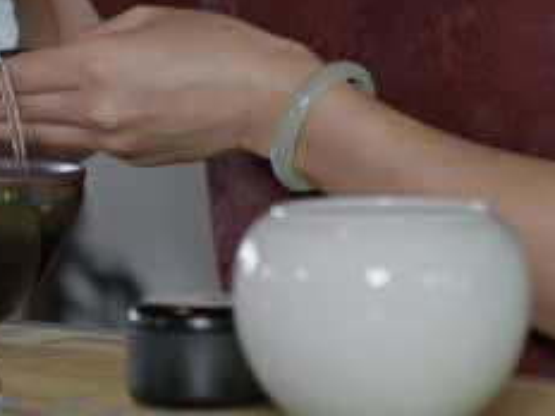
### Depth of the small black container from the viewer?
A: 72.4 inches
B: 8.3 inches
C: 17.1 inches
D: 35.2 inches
D: 35.2 inches

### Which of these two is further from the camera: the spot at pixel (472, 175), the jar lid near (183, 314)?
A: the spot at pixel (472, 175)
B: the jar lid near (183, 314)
A: the spot at pixel (472, 175)

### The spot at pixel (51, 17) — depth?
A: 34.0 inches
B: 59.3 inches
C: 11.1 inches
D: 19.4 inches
B: 59.3 inches

